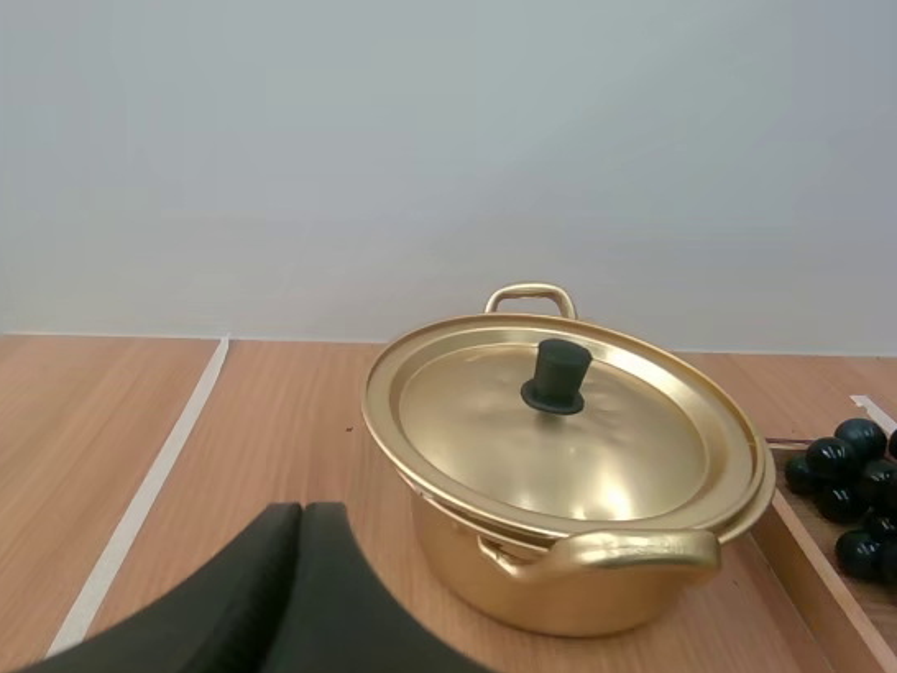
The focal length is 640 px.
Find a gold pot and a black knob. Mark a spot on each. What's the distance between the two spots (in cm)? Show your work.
Gold pot: pixel (580, 471), depth ~ 24.6 cm
Black knob: pixel (562, 361), depth ~ 26.6 cm
Gap across the image ~ 4.3 cm
Depth gap = 26.6 - 24.6 = 2.0 cm
Distance = sqrt(gap across the image**2 + depth gap**2) = sqrt(4.3**2 + 2.0**2) = 4.7 cm
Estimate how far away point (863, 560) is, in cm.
27.7
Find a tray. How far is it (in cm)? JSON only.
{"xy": [851, 614], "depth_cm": 24.8}
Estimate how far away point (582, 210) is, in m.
0.436
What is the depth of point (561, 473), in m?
0.244
